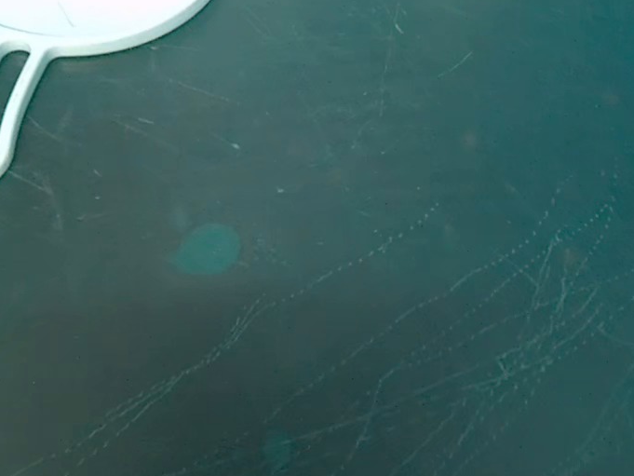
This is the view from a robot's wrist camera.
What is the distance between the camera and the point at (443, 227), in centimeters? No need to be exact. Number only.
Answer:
21
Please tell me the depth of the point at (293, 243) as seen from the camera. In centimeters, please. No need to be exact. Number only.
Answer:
20
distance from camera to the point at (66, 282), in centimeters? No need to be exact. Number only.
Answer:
17
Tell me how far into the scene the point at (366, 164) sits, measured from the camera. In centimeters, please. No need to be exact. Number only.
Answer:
22
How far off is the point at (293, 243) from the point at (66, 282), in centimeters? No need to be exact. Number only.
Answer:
7
